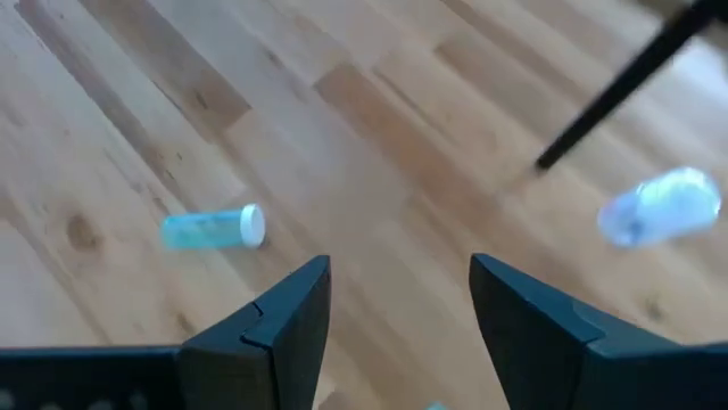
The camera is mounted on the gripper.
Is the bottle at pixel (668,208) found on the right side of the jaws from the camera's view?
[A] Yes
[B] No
[A]
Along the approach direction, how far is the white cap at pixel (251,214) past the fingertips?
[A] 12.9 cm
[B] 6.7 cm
[A]
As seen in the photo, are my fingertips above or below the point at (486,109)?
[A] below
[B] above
[A]
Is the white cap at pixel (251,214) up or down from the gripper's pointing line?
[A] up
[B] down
[B]
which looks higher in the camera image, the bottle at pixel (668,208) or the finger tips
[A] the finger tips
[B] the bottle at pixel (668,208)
[B]
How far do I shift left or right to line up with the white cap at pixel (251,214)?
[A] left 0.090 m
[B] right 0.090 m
[A]
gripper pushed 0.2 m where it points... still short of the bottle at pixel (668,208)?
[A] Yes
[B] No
[B]
